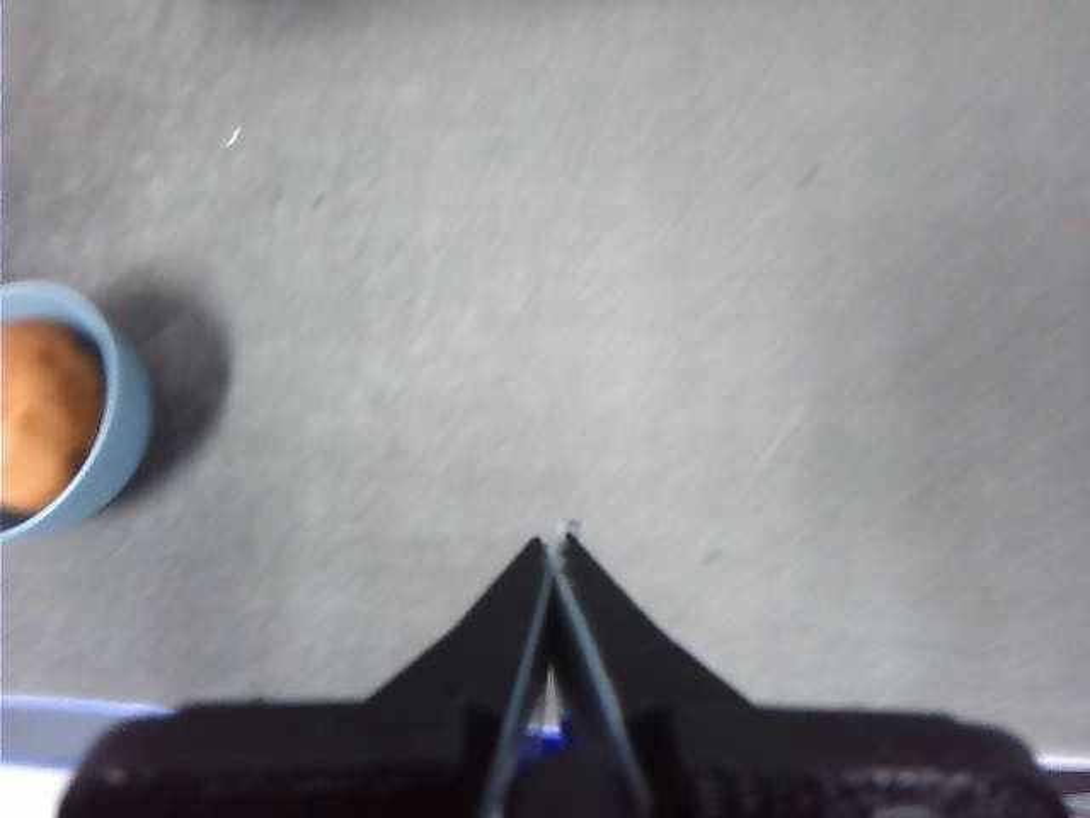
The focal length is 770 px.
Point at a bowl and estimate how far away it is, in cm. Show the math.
Location: (103, 428)
Endpoints: (77, 292), (77, 522)
Size in pixels = 522 - 292 = 230 px
True size ≈ 10.2 cm
Distance = focal length × true size / size in pixels = 770 × 10.2 / 230 = 34.1 cm
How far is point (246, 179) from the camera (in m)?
0.406
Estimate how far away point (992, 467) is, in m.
0.315
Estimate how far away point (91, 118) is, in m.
0.432
